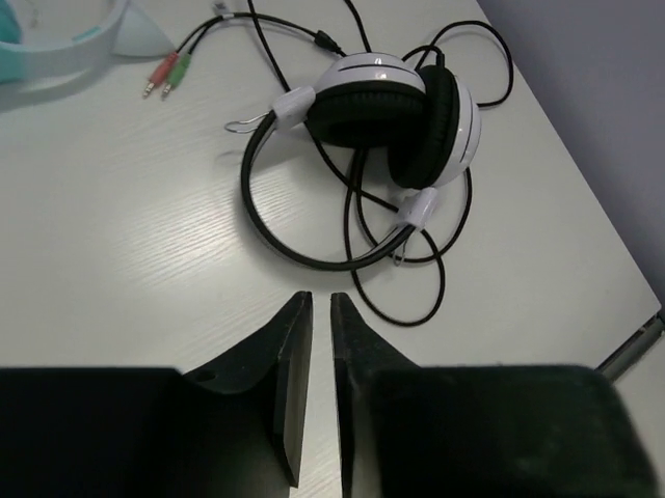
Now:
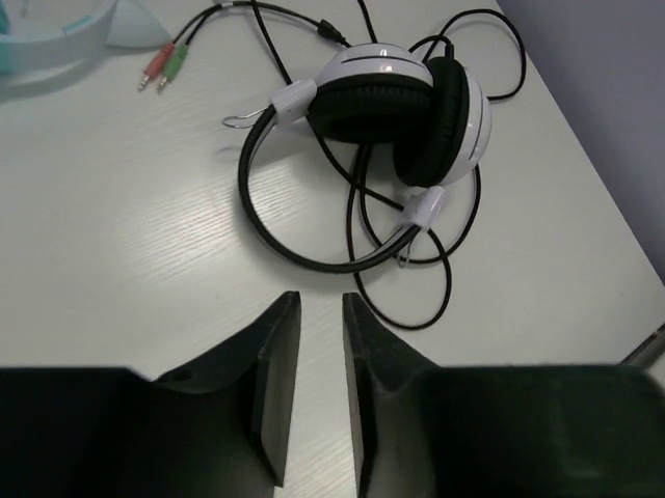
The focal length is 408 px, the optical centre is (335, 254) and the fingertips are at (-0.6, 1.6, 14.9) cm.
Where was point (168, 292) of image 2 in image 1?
[171, 292]
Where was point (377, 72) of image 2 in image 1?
[372, 79]
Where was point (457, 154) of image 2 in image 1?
[449, 157]
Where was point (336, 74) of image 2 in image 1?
[333, 81]
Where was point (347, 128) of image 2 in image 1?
[344, 132]
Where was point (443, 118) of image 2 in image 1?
[435, 123]
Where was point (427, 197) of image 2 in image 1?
[421, 198]
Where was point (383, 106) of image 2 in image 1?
[379, 111]
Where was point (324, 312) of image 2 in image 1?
[323, 309]
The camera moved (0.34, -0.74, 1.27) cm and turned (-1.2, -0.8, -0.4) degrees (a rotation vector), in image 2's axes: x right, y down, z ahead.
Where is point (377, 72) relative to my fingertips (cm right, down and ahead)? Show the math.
Same point in image 1: (372, 79)
Lens distortion: small
With the camera's turn undone = (372, 79) rotated by (1.2, 0.8, 0.4) degrees = (379, 69)
Disparity in y = 69 - 72 = -3 px, too small to triangulate
Depth by eye ≈ 27.9 cm
Right of the camera ≈ 2.9 cm
Down from the camera ≈ -12.6 cm
Offset = (right, down, depth) - fingertips = (2.9, -12.6, 27.9) - (-0.6, 1.6, 14.9) = (3.5, -14.2, 13.0) cm
Is that point where the fingertips would close? no
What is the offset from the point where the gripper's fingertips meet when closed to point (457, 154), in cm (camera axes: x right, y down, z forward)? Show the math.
Same point in image 1: (449, 157)
Lens distortion: small
With the camera's turn undone = (449, 157) rotated by (1.2, 0.8, 0.4) degrees = (456, 148)
Disparity in y = 148 - 154 = -6 px, too small to triangulate
Depth by eye ≈ 29.7 cm
Right of the camera = (x - centre x) × depth / focal length = (457 - 335) × 29.7 / 408 = 8.9 cm
Down from the camera = (y - centre y) × depth / focal length = (154 - 254) × 29.7 / 408 = -7.3 cm
Offset = (right, down, depth) - fingertips = (8.9, -7.3, 29.7) - (-0.6, 1.6, 14.9) = (9.5, -8.9, 14.8) cm
Is that point where the fingertips would close? no
